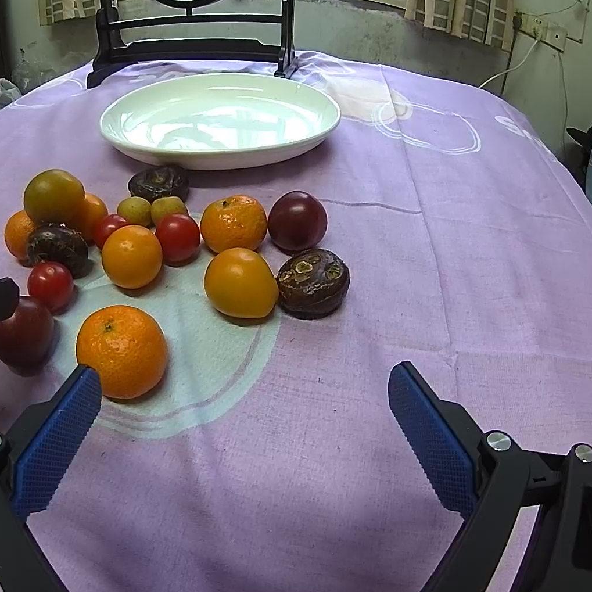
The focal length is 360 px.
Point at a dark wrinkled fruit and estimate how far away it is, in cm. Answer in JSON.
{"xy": [313, 280], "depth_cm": 19.2}
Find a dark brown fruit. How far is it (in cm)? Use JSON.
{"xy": [64, 246], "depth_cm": 19.9}
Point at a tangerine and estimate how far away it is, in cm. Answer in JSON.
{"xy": [119, 340], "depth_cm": 14.8}
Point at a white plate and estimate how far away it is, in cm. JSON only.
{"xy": [207, 122], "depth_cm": 37.7}
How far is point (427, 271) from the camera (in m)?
0.224
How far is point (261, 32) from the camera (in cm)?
101.3
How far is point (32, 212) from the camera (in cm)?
19.8
